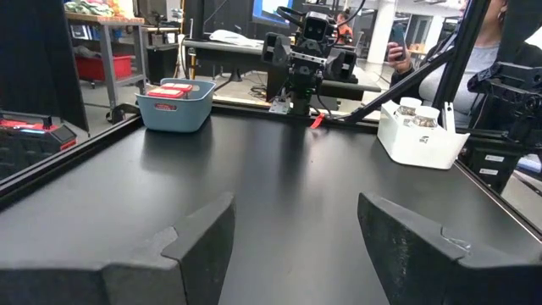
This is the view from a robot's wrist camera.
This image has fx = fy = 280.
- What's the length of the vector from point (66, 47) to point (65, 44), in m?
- 0.02 m.
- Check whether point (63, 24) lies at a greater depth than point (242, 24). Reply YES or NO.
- YES.
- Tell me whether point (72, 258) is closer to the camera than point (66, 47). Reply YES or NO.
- YES.
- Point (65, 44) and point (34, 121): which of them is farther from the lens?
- Point (65, 44).
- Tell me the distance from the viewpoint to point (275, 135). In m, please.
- 0.64 m.
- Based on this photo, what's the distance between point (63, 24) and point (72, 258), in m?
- 2.65 m.
